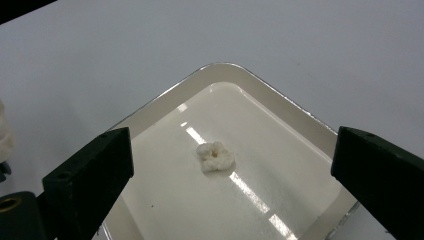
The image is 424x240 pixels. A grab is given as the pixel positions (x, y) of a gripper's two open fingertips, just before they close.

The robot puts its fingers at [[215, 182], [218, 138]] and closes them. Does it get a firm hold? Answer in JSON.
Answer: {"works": true}

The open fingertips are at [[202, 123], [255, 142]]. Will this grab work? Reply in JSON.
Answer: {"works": false, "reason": "misses"}

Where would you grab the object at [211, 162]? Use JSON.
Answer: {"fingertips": [[216, 133], [216, 189]]}

